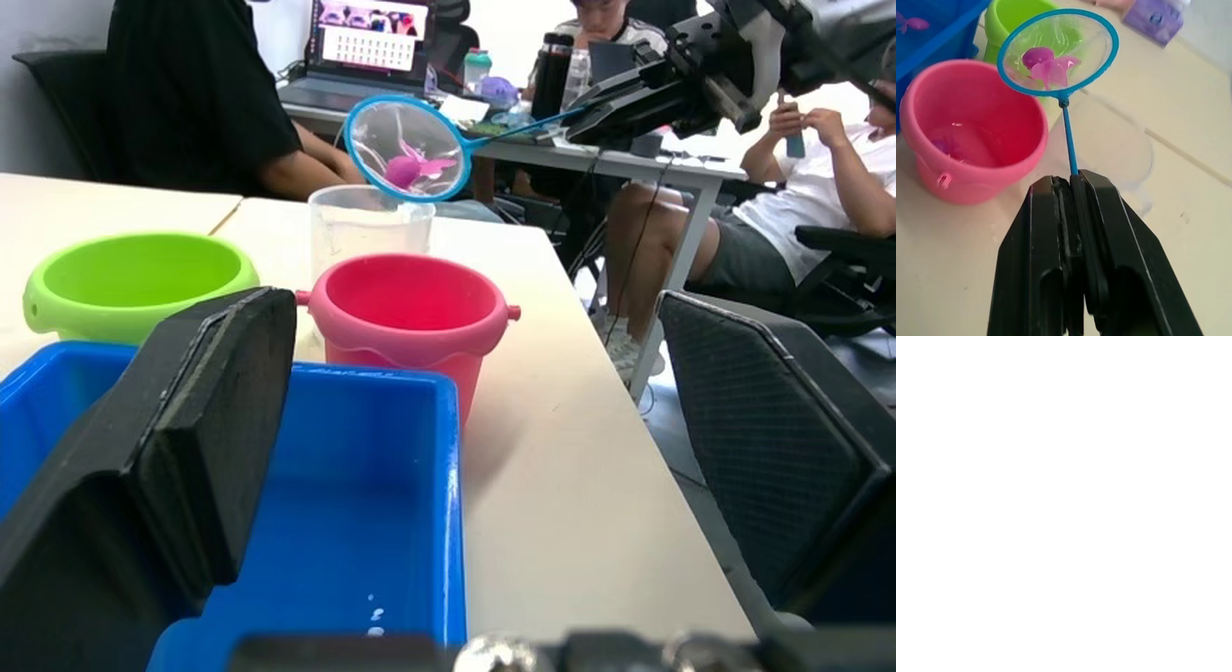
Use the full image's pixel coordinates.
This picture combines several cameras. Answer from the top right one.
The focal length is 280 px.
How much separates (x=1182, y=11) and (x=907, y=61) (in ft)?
1.975

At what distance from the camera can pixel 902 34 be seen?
0.988 feet

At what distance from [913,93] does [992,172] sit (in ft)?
0.256

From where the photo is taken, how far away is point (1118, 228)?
6.3 cm

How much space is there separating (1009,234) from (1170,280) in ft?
0.121

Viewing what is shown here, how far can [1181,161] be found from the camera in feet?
1.397

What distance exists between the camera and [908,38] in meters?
0.303

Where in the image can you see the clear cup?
(1115, 150)

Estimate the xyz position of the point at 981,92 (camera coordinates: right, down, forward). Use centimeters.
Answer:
(-7.4, -6.7, 23.8)

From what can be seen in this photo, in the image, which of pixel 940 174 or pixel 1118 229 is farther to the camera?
pixel 940 174

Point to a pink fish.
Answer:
[944,146]

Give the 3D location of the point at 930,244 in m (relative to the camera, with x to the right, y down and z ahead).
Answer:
(-0.112, 0.064, 0.222)

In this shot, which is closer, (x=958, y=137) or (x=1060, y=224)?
(x=1060, y=224)

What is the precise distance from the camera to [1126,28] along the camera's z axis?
575 millimetres

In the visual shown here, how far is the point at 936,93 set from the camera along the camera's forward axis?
0.718ft

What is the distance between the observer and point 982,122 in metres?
0.268

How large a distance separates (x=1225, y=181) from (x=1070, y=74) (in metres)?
0.395

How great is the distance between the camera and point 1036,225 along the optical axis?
63 millimetres

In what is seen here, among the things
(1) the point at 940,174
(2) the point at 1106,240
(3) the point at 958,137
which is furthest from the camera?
(3) the point at 958,137
